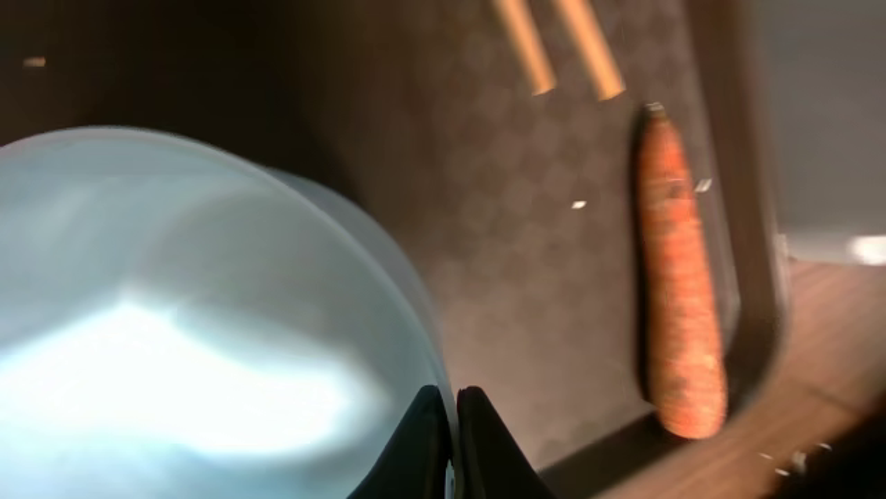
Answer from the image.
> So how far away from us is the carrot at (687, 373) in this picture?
It's 172 millimetres away.
